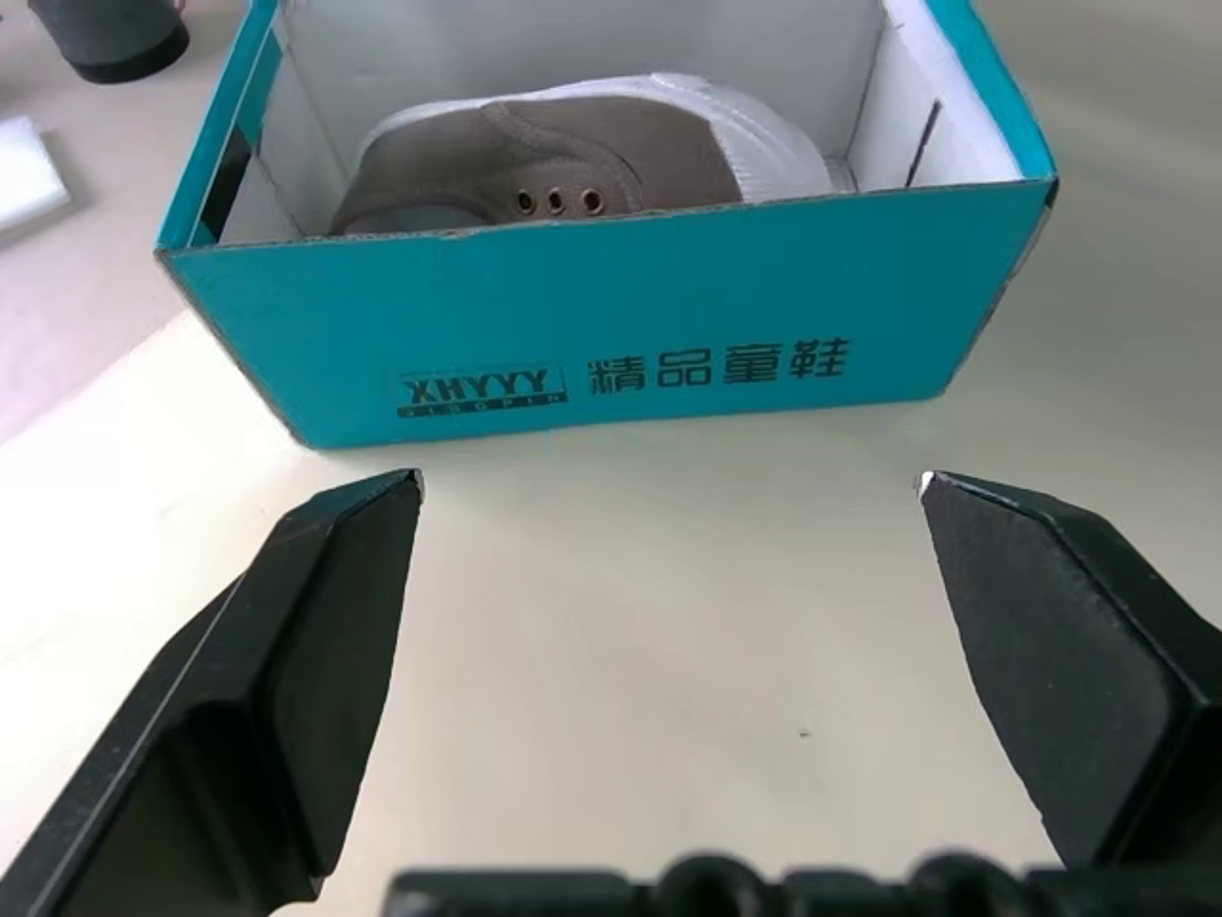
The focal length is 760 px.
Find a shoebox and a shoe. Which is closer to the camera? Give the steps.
Shoebox: at (854, 295), depth ≈ 19.1 cm
Shoe: at (663, 142), depth ≈ 22.7 cm
Depths: 19.1 < 22.7
Answer: shoebox
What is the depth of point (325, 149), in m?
0.27
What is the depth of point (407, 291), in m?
0.18
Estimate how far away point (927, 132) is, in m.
0.23
